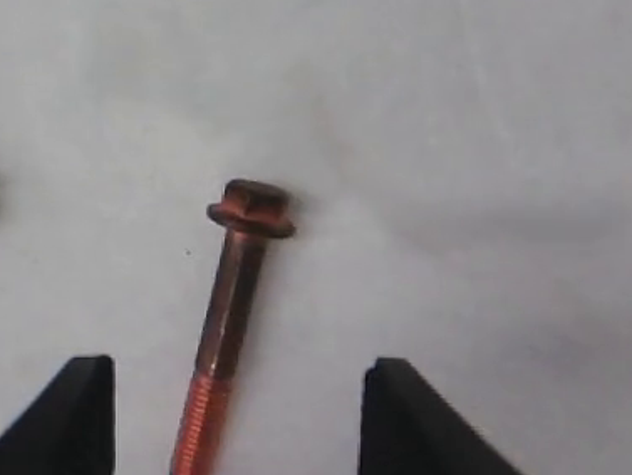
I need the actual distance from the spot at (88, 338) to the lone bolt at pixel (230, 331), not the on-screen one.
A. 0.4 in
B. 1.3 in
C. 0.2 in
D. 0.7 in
B.
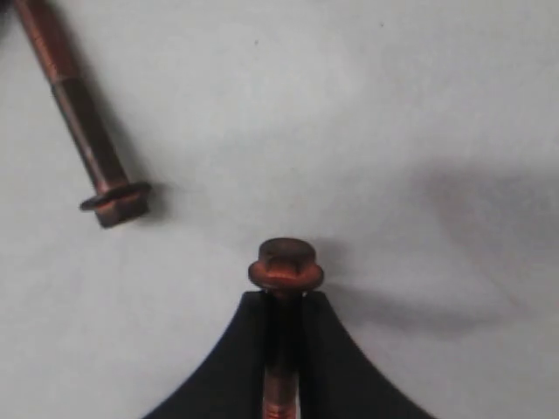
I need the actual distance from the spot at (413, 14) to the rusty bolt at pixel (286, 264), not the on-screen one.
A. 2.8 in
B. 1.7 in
A.
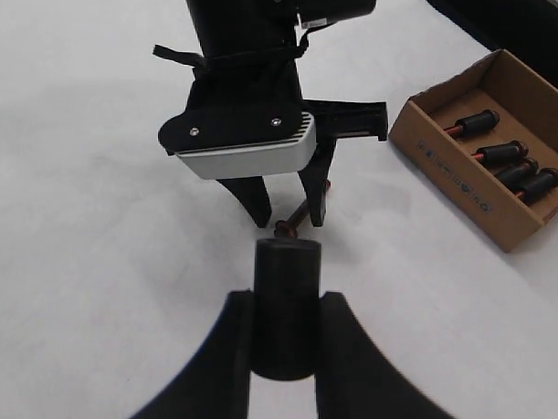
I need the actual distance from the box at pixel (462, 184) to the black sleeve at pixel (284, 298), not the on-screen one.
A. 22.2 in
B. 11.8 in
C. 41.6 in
B.
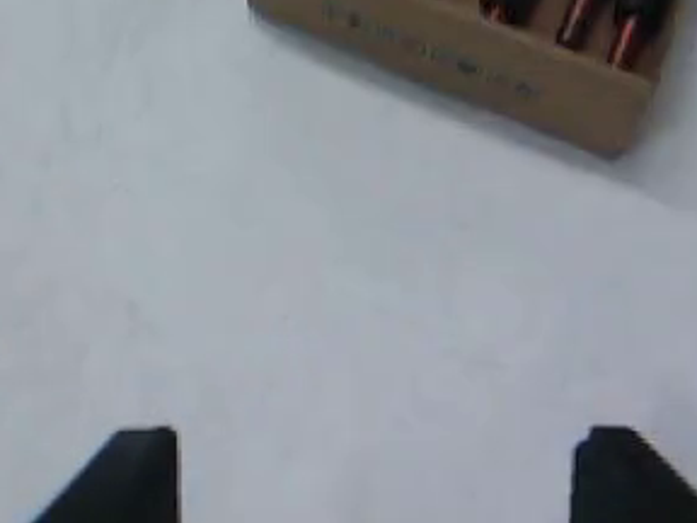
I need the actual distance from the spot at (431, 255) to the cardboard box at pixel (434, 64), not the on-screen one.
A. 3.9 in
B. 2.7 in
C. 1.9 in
B.
